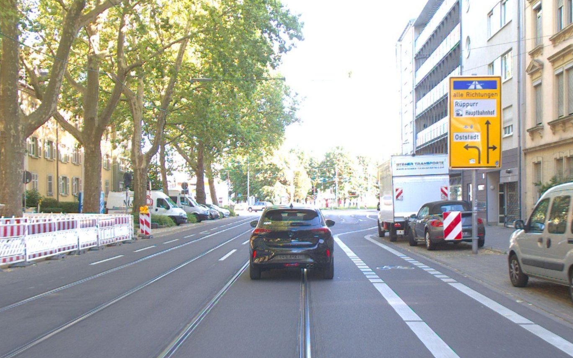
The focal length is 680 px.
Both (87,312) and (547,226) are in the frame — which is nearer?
(87,312)

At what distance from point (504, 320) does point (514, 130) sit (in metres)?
26.5

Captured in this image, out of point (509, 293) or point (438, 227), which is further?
point (438, 227)

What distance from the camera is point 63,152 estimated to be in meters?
65.2

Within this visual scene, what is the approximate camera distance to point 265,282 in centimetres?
1302

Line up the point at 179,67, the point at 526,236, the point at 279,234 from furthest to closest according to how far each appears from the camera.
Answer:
the point at 179,67 → the point at 279,234 → the point at 526,236

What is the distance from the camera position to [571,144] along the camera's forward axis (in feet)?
86.6

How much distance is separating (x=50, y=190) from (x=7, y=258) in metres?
46.0

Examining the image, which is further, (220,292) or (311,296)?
(220,292)

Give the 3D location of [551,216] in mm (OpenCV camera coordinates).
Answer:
(4241, 566, 10626)

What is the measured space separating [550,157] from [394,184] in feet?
27.2

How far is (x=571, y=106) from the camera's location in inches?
1054

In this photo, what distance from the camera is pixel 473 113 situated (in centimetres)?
1894

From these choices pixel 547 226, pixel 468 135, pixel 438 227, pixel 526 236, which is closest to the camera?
pixel 547 226

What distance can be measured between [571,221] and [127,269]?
396 inches

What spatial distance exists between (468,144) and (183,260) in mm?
8498

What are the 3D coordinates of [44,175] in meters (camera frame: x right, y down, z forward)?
(-20.88, -0.25, 59.71)

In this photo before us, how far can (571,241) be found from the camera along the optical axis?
9810 mm

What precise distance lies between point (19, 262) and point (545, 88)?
22.3 m

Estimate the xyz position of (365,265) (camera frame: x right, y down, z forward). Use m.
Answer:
(1.87, 1.97, 15.99)

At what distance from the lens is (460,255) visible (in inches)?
727

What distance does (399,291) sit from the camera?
1145cm

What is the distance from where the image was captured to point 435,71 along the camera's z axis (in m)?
56.9
